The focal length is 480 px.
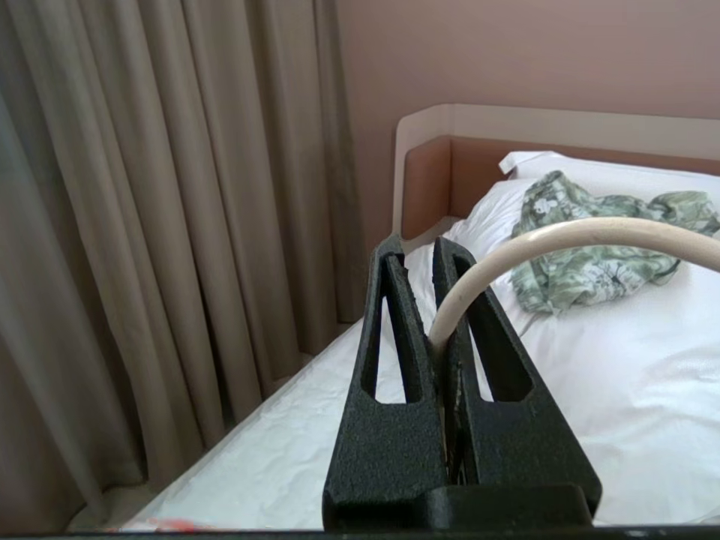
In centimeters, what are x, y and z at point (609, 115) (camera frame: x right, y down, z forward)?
(79.6, -49.2, 149.3)

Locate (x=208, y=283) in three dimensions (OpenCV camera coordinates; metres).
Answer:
(-0.515, 0.045, 1.692)

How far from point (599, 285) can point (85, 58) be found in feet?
4.25

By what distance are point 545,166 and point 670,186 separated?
1.132ft

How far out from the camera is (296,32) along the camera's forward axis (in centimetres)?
179.7

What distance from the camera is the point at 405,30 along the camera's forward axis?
5.789 feet

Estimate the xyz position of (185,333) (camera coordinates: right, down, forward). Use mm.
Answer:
(-582, 213, 1655)

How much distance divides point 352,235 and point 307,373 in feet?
3.33

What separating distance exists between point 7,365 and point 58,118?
0.71 metres

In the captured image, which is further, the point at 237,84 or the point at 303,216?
the point at 303,216

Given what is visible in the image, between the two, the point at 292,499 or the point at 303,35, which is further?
the point at 303,35

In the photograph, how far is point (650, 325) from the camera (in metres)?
0.85

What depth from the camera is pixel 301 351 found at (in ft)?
7.18

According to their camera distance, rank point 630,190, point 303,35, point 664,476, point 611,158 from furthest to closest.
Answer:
point 303,35 → point 611,158 → point 630,190 → point 664,476

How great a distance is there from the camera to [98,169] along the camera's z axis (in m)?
1.34

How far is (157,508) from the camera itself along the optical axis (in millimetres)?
938

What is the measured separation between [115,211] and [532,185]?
3.693 feet

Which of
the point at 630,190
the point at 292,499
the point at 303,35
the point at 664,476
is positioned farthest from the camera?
the point at 303,35

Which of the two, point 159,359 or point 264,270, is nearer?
point 159,359

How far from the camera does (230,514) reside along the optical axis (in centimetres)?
91.0

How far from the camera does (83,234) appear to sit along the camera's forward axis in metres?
1.45

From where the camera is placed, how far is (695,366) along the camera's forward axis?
81.6 cm

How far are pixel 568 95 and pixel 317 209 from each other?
103.5 centimetres
